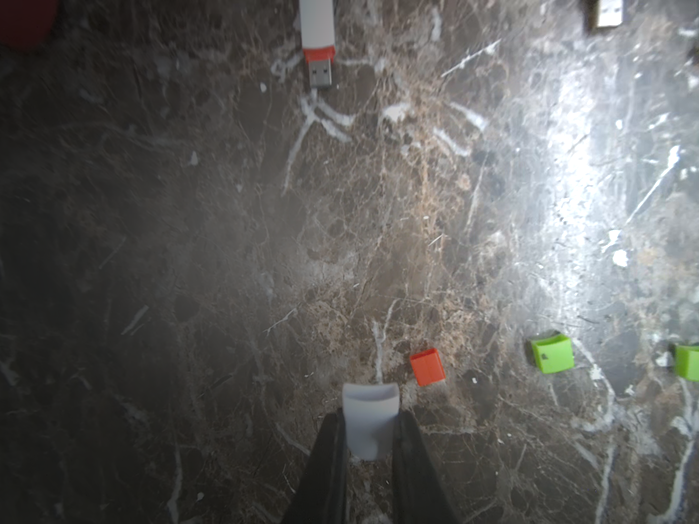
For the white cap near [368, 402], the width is 15 millimetres.
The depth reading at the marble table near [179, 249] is 182 millimetres.
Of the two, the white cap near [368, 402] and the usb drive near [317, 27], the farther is the usb drive.
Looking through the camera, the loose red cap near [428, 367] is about 172 millimetres away.
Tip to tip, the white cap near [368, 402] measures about 23 millimetres.
